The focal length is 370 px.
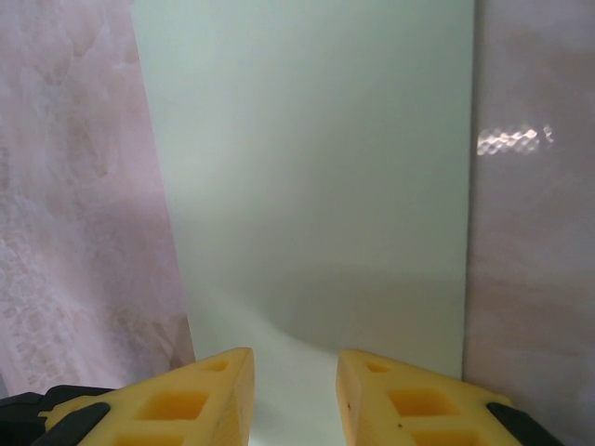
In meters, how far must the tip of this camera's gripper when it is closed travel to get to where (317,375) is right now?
0.008

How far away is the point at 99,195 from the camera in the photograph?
15.2 cm

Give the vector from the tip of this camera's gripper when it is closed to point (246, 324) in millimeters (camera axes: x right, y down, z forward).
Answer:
(-16, -5, 18)

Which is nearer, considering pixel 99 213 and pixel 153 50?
pixel 153 50

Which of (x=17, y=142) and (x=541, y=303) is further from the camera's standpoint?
(x=17, y=142)

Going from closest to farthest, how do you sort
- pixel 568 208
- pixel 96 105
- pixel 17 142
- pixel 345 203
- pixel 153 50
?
pixel 568 208 → pixel 345 203 → pixel 153 50 → pixel 96 105 → pixel 17 142

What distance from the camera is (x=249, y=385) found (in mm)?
87

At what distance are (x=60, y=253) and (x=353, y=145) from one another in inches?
7.73

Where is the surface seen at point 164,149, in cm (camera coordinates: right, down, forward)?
(-4.2, -2.4, 11.4)

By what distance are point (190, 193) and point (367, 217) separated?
0.060m

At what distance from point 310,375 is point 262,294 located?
1.01 inches

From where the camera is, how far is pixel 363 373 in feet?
0.244

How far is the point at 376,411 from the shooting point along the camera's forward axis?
62mm

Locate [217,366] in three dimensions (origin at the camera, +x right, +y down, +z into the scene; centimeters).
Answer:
(-1.8, 3.1, 8.0)

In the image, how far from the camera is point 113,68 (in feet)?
0.392

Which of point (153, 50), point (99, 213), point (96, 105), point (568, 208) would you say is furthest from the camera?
point (99, 213)

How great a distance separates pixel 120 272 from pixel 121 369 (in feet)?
0.218

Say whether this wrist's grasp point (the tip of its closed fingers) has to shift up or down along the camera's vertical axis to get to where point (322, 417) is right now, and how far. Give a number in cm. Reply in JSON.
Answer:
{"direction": "down", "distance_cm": 1.8}

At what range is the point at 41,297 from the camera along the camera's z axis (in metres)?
0.256

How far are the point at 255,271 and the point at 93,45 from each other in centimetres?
9.6

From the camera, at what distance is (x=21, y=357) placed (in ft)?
1.198

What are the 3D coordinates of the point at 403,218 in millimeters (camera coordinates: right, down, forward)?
(20, -2, 71)

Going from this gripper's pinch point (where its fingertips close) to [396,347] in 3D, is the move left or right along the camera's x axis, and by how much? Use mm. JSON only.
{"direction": "right", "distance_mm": 21}

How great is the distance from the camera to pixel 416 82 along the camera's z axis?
0.062m

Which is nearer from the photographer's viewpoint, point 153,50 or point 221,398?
point 221,398

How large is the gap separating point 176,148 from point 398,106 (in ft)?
0.231

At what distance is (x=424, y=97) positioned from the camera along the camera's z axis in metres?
0.062
